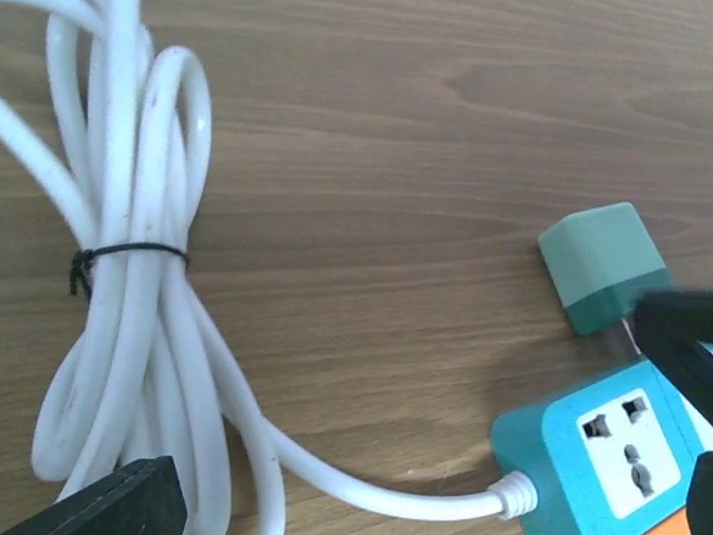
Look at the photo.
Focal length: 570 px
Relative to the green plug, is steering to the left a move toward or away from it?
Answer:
away from
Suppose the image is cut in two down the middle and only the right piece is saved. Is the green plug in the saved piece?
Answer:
yes
